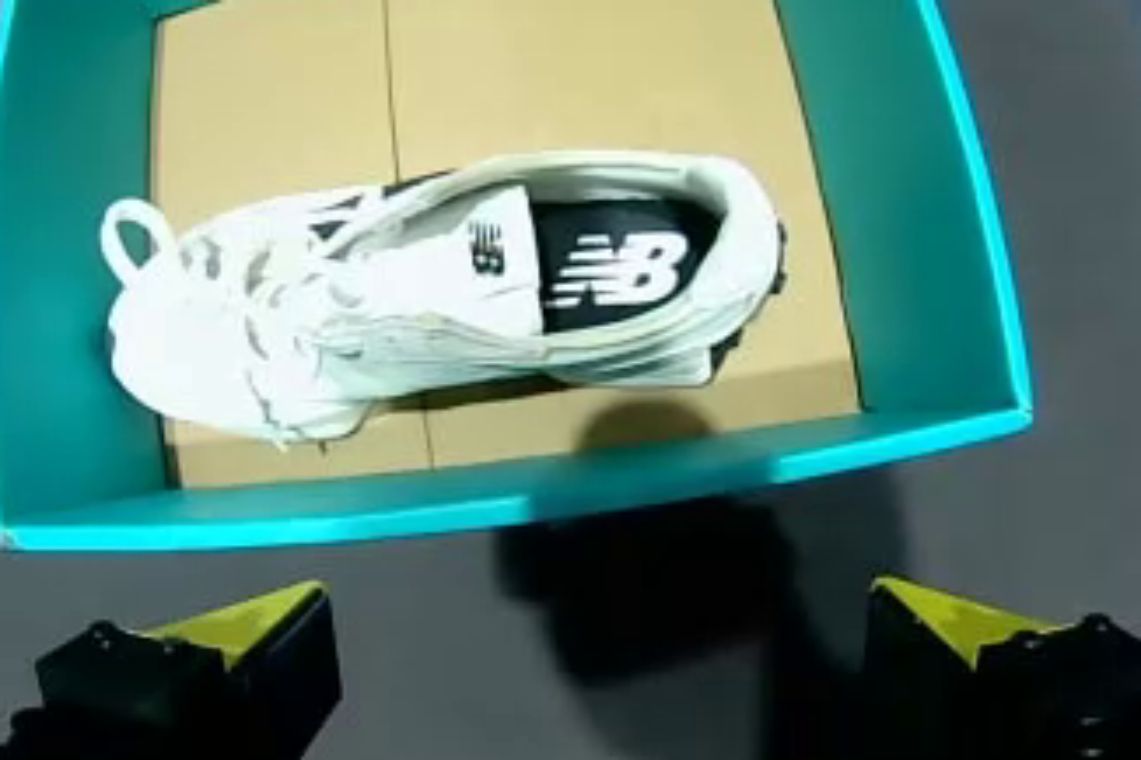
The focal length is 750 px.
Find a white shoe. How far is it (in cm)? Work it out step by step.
Location: (446, 274)
Edge pixels: (434, 178), (459, 390)
Size in pixels = √((459 − 434)² + (390 − 178)²) = 213 px
True size ≈ 7.5 cm
Depth = focal length × true size ÷ size in pixels = 750 × 7.5 ÷ 213 = 26.4 cm
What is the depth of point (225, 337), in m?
0.266
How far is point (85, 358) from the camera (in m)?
0.274
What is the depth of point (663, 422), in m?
0.345
